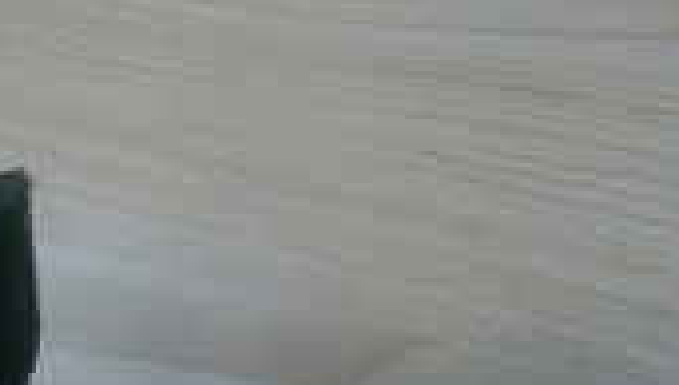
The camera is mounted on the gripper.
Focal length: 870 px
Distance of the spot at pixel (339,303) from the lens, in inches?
It's about 5.8 inches away.
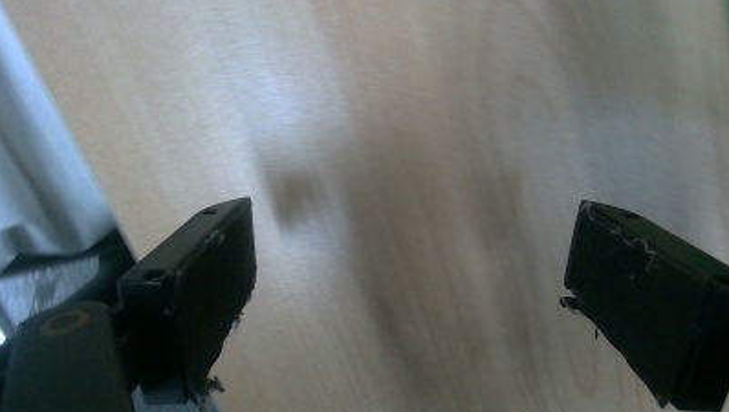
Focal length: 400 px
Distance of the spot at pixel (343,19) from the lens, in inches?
It's about 4.1 inches away.
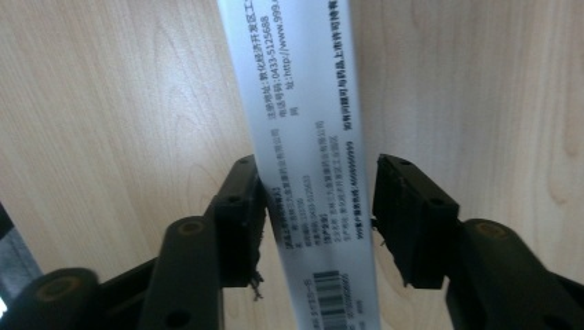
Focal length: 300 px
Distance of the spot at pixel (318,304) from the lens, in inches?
It's about 3.8 inches away.
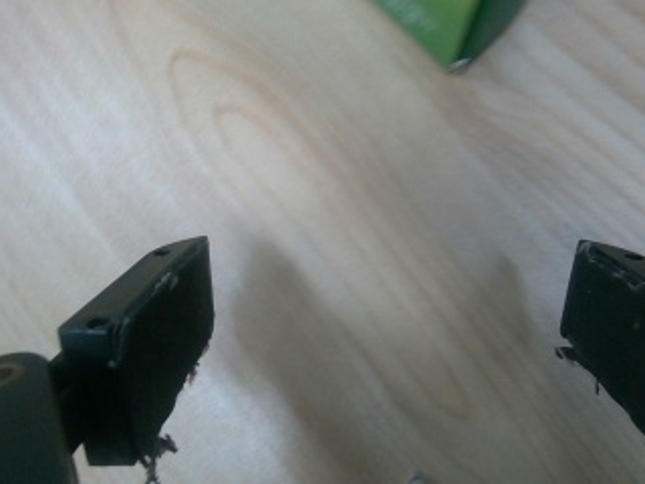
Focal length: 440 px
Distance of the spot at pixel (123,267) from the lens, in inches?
It's about 4.8 inches away.
